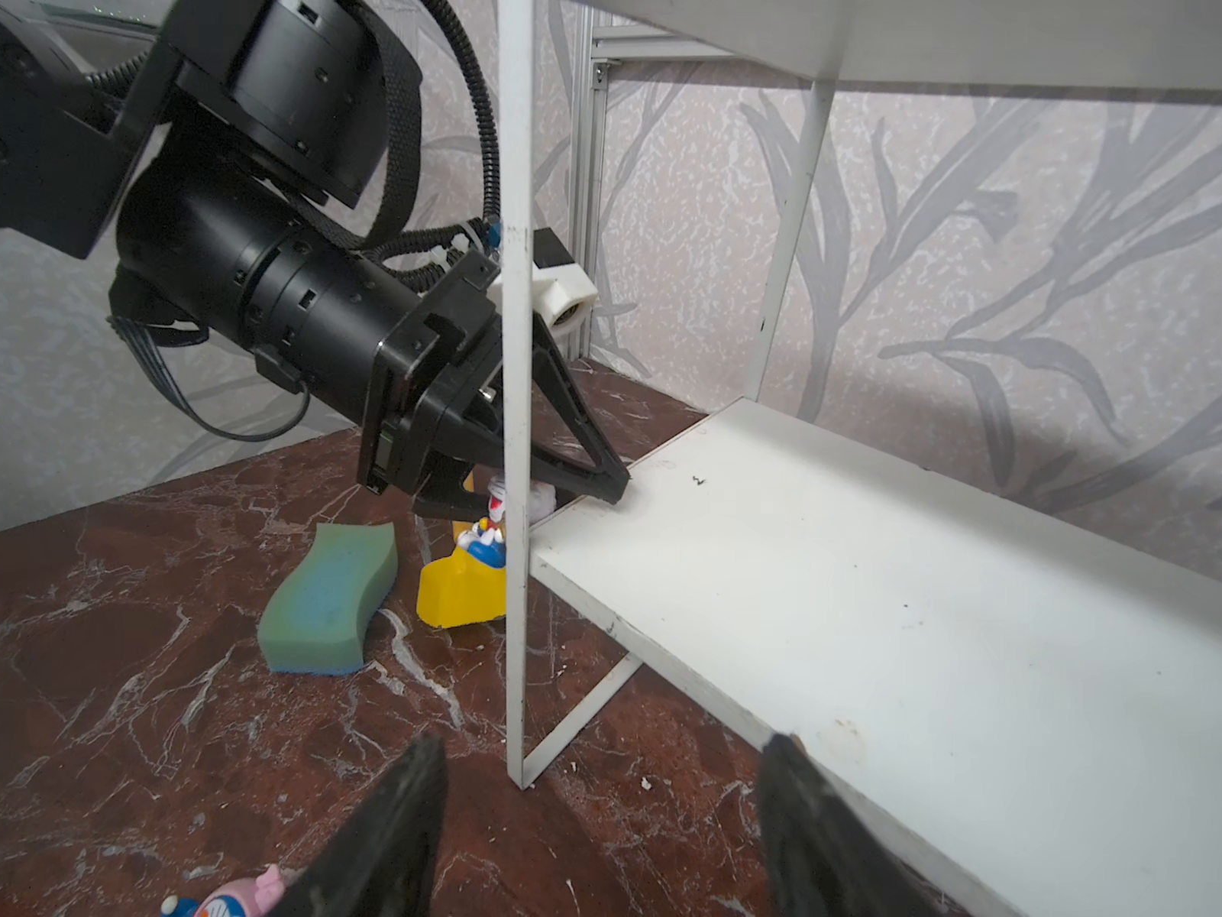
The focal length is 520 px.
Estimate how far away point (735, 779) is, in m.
0.302
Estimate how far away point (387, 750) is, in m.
0.301
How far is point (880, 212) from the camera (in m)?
0.527
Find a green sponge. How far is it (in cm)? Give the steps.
Pixel: (331, 594)
Endpoints: (300, 672), (355, 526)
Size in the image = √((355 - 300)² + (672 - 526)²) = 156 px
Physical size ≈ 10.6 cm
Distance = focal length · physical size / size in the image = 520 · 10.6 / 156 = 35.3 cm
